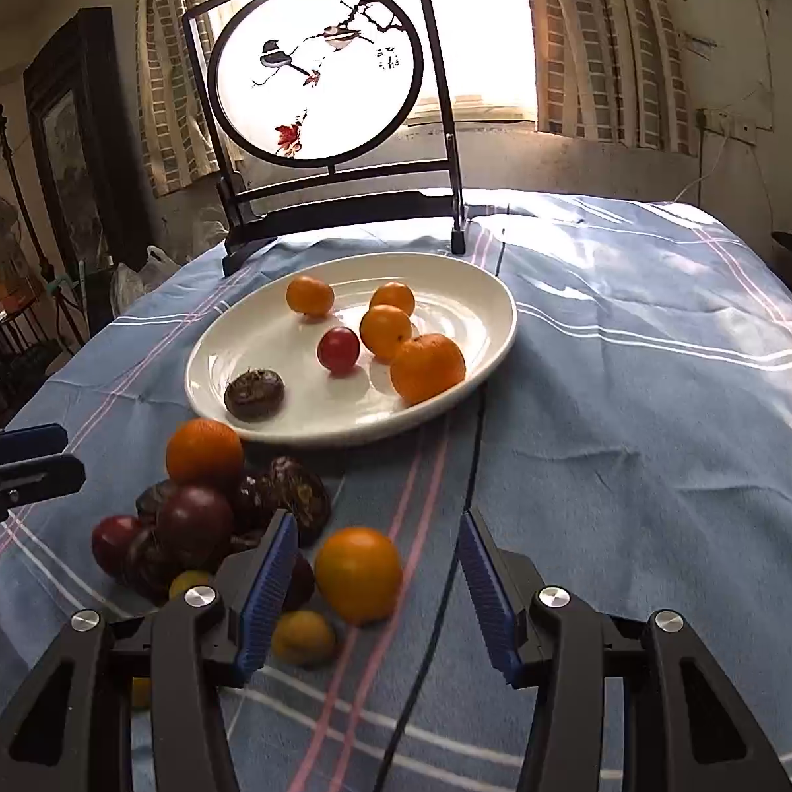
**Question:** Ignore everything else; how wide is the red cherry tomato seen at <339, 348>?
Options: 0.7 cm | 1.6 cm | 7.4 cm | 3.4 cm
**Answer:** 3.4 cm

**Question:** Which one is deeper in the image, the round painted screen seen at <318, 73> or the dark wrinkled passion fruit seen at <253, 395>?
Options: the round painted screen | the dark wrinkled passion fruit
**Answer:** the round painted screen

**Question:** Quick check: how far is the dark wrinkled passion fruit seen at <253, 395> from the orange seen at <359, 573>?
Options: 3.3 cm | 15.3 cm | 7.1 cm | 32.9 cm
**Answer:** 15.3 cm

**Question:** So how far away from us is the white oval plate seen at <483, 297> in this picture?
Options: 31.1 cm | 62.7 cm
**Answer:** 31.1 cm

